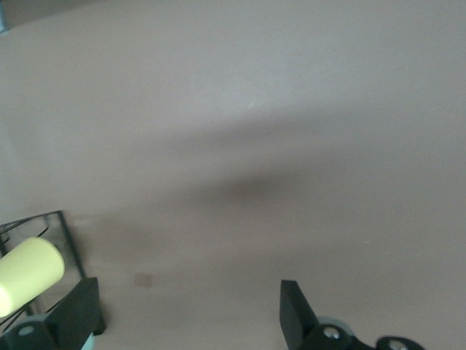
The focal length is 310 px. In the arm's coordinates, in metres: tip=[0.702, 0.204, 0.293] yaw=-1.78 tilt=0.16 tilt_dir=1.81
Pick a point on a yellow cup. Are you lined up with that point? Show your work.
Yellow cup: pixel (32, 268)
Where the gripper would land: (232, 177)
Offset right in the image ≈ -0.258 m
Offset up in the image ≈ -0.108 m
Image right, in the arm's axes = (cos(yaw), sin(yaw)) = (cos(-1.78), sin(-1.78)) = (-0.208, -0.978)
Image up, in the arm's axes = (-sin(yaw), cos(yaw)) = (0.978, -0.208)
Move = offset right × image right + offset up × image up = -0.258 × (-0.208, -0.978) + (-0.108) × (0.978, -0.208) = (-0.052, 0.275) m
New position = tip + move = (0.702, 0.204) + (-0.052, 0.275) = (0.650, 0.479) m
Length of the move = √((-0.052)² + 0.275²) = 0.280 m
Lined up (within 0.02 m)? 0.280 ≥ 0.02, so no
